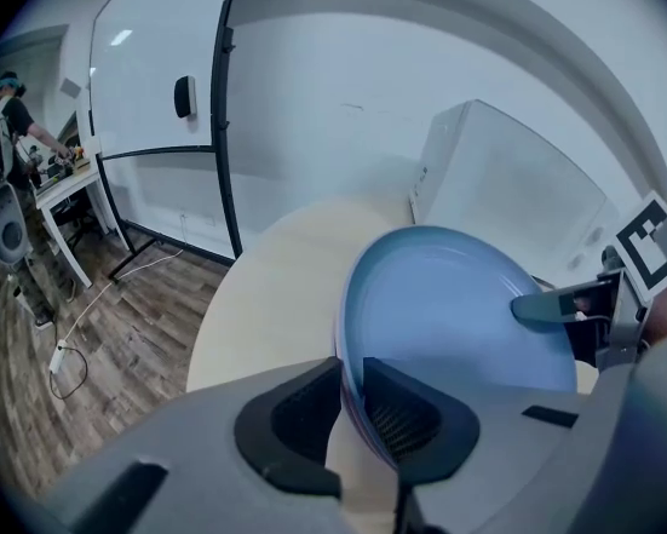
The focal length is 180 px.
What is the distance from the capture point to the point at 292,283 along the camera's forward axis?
21.5cm

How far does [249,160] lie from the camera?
726 millimetres

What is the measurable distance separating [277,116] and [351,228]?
0.620 m

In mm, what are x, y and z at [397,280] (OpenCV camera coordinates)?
(57, 12, 156)

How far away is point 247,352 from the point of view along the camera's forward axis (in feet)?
0.488

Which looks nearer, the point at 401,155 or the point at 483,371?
the point at 483,371

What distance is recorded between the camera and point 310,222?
0.327 metres

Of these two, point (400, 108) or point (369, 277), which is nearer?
point (369, 277)

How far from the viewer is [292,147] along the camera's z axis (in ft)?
2.120

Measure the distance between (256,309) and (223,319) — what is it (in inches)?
1.36

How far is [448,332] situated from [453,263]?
0.079 meters

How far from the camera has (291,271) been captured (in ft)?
0.751

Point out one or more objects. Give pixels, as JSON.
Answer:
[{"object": "white desk", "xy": [63, 184]}]

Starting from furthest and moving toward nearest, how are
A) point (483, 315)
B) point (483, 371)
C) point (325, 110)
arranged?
point (325, 110) → point (483, 315) → point (483, 371)

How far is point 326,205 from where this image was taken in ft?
1.287

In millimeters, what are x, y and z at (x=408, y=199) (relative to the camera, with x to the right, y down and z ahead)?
(223, -206, 502)

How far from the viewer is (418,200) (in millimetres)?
370

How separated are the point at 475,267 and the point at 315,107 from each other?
0.709 metres
